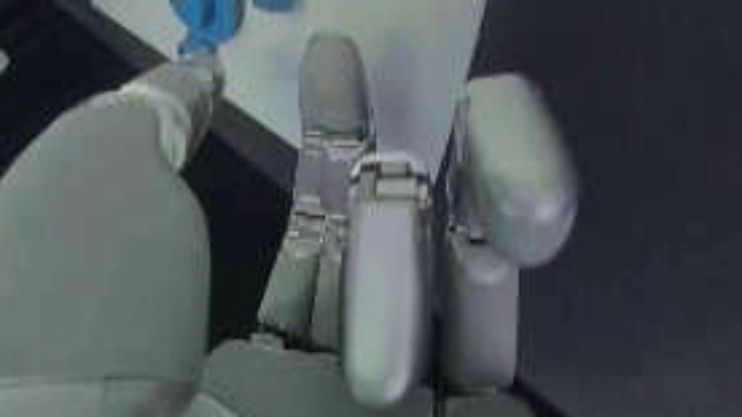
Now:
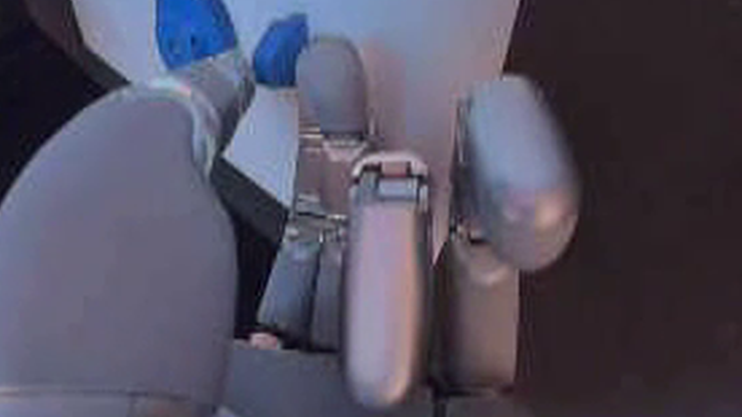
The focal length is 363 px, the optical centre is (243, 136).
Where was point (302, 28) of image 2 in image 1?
out of view
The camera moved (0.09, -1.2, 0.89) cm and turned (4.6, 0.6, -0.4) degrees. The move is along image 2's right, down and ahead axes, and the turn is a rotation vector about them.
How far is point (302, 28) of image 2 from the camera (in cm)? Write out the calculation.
Match in image 1: out of view, so can't triangulate
Estimated depth ≈ 14.3 cm
